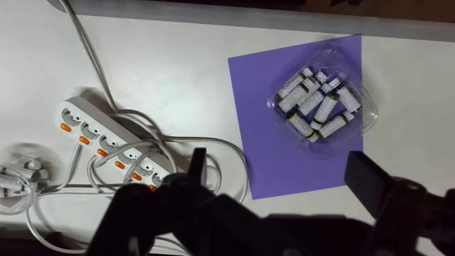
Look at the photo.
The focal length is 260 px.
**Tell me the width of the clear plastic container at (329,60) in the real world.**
Approx. 18.1 cm.

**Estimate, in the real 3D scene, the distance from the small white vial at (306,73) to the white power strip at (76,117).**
Approx. 46.1 cm.

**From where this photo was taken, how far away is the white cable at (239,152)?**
Approx. 57.4 cm.

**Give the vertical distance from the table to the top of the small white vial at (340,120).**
Approx. 2.8 cm.

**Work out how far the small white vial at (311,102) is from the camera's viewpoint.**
Approx. 51.7 cm.

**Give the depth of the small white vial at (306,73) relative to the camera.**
Approx. 50.5 cm.

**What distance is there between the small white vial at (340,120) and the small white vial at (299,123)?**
Approx. 8.2 cm.

